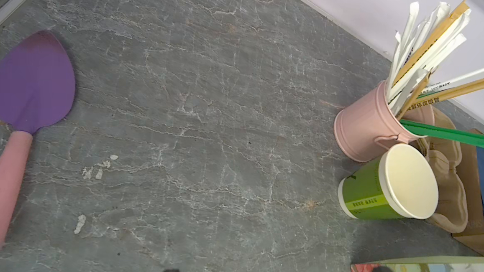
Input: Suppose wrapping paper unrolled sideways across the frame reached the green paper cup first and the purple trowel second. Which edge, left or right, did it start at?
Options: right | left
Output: right
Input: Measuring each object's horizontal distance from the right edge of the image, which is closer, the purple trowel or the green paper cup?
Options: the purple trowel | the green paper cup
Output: the green paper cup
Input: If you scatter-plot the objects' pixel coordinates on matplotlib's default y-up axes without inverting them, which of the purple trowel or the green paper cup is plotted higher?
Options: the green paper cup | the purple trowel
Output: the green paper cup
